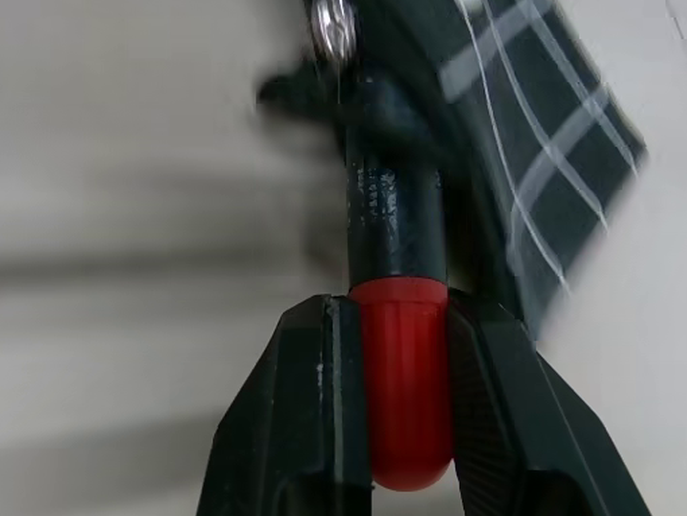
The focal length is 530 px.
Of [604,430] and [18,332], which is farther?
[18,332]

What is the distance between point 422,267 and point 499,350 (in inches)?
0.86

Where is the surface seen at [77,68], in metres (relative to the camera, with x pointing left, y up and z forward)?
(0.057, 0.041, 0.112)

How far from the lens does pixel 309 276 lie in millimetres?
125

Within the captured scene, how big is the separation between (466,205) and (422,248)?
0.084 ft

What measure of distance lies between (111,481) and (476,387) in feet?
0.225

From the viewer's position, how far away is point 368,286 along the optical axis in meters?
0.089

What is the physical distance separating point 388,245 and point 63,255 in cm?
6.3

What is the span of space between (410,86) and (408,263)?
0.034 m

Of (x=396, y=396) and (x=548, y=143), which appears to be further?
(x=548, y=143)

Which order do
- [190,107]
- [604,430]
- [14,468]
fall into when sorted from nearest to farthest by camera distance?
[604,430] → [14,468] → [190,107]

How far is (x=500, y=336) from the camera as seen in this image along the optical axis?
75 mm

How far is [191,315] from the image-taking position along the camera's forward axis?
0.359 feet

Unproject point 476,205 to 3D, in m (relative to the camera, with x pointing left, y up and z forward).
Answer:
(-0.028, 0.011, 0.112)

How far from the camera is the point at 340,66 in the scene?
9.7 cm

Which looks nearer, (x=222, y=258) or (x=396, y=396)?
(x=396, y=396)

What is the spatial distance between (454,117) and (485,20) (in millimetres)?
41

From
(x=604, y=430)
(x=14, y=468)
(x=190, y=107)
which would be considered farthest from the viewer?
(x=190, y=107)

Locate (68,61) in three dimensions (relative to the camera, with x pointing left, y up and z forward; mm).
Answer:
(59, 42, 112)

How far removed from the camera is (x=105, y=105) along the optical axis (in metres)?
0.113

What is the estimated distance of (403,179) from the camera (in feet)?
0.313

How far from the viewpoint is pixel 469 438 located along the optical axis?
0.235 feet

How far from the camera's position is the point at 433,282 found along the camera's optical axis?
0.089 metres
